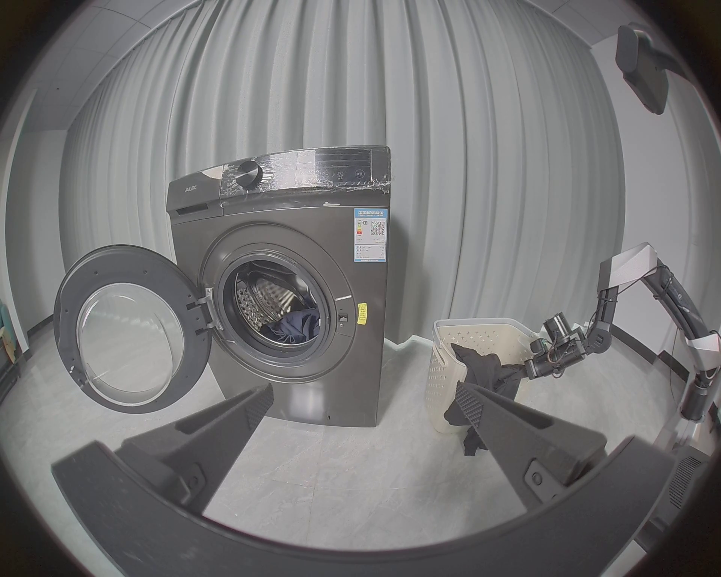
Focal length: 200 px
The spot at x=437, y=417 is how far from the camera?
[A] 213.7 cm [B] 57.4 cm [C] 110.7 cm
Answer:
B
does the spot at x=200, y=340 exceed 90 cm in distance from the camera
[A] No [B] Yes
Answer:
A
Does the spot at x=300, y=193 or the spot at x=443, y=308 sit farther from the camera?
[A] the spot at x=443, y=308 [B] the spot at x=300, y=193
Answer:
A
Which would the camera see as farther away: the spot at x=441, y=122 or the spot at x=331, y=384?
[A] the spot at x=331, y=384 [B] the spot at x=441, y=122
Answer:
B
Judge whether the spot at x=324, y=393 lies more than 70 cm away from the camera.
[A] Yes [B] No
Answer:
B
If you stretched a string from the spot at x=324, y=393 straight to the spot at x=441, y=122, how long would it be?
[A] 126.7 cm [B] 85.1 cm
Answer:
A
